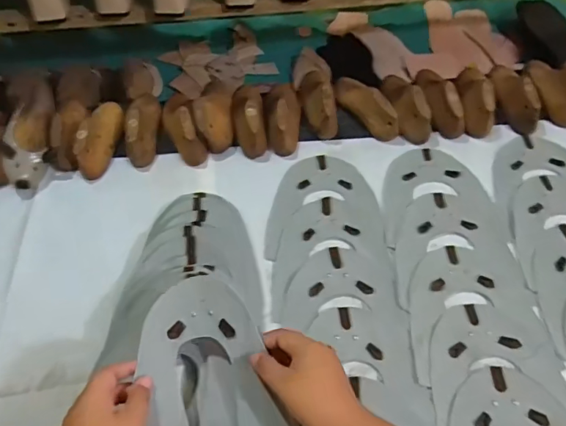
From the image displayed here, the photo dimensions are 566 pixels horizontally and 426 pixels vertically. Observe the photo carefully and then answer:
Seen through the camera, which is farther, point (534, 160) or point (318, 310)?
point (534, 160)

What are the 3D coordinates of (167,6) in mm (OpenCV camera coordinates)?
(-166, -297, 696)

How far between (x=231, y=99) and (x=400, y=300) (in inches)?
14.99

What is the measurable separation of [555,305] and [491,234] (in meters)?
0.107

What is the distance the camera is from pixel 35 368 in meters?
0.523

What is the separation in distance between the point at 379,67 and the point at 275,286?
23.68 inches

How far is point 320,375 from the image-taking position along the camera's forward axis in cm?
40.9

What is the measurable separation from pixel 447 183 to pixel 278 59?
54.2 centimetres

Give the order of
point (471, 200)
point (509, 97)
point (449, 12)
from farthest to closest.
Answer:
point (449, 12) > point (509, 97) > point (471, 200)

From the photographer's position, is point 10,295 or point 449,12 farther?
point 449,12

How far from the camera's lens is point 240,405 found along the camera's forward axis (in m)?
0.467

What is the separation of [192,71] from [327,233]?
0.553 meters

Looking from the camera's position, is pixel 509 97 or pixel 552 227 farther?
pixel 509 97

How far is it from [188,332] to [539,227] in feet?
1.472

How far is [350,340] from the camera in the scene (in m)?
0.532

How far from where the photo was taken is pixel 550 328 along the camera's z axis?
1.745 ft

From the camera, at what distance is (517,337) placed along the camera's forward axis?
0.526m

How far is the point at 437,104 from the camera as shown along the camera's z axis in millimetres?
691

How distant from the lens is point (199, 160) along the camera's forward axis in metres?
0.677

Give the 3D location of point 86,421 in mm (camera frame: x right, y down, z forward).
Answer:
(-150, 158, 367)

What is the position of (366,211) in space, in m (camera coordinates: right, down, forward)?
(0.108, -0.002, 0.627)

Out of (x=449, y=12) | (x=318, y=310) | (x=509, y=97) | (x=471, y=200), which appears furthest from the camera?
(x=449, y=12)

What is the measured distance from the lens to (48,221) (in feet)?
2.104
